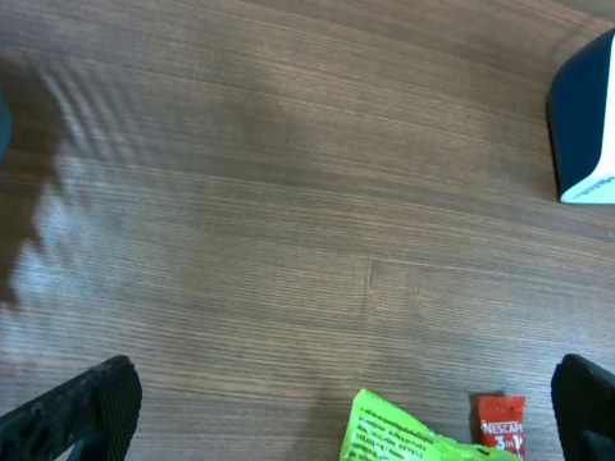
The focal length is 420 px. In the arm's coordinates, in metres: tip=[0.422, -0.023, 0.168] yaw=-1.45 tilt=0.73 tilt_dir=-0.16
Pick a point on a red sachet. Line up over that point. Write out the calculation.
Red sachet: at (499, 409)
Going straight down, the gripper lands at: (277, 349)
Gap right in the image ≈ 0.154 m
Gap up in the image ≈ -0.041 m
Image right, in the arm's axes = (cos(yaw), sin(yaw)) = (cos(-1.45), sin(-1.45)) = (0.121, -0.993)
Image up, in the arm's axes = (-sin(yaw), cos(yaw)) = (0.993, 0.121)
Move = gap right * image right + gap up * image up = 0.154 * (0.121, -0.993) + (-0.041) * (0.993, 0.121) = (-0.022, -0.158) m
Goal = tip + move = (0.422, -0.023) + (-0.022, -0.158) = (0.400, -0.181) m
Distance to move = sqrt((-0.022)^2 + (-0.158)^2) = 0.160 m
Lined up before the move (within 0.02 m)? 0.160 >= 0.02, so no
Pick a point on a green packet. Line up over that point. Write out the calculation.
Green packet: at (386, 436)
Going straight down, the gripper lands at: (277, 349)
Gap right in the image ≈ 0.064 m
Gap up in the image ≈ -0.049 m
Image right, in the arm's axes = (cos(yaw), sin(yaw)) = (cos(-1.45), sin(-1.45)) = (0.121, -0.993)
Image up, in the arm's axes = (-sin(yaw), cos(yaw)) = (0.993, 0.121)
Move = gap right * image right + gap up * image up = 0.064 * (0.121, -0.993) + (-0.049) * (0.993, 0.121) = (-0.041, -0.069) m
Goal = tip + move = (0.422, -0.023) + (-0.041, -0.069) = (0.381, -0.092) m
Distance to move = sqrt((-0.041)^2 + (-0.069)^2) = 0.080 m
Lined up before the move (within 0.02 m)? 0.080 >= 0.02, so no
